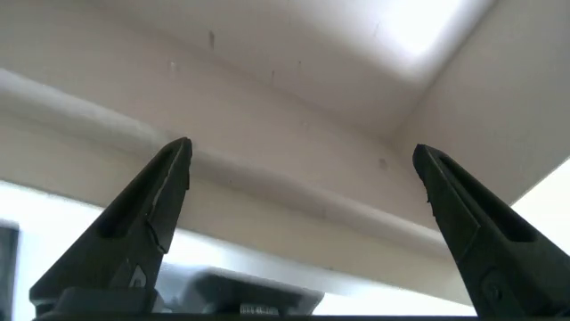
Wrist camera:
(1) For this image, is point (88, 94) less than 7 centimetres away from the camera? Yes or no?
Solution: No
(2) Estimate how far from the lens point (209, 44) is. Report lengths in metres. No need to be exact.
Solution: 0.23 metres
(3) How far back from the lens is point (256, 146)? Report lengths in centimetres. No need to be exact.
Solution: 16 centimetres
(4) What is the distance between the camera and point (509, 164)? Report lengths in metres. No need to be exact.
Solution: 0.18 metres
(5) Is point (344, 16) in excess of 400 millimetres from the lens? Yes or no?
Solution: No
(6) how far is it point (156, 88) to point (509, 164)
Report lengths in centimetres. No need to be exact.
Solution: 21 centimetres
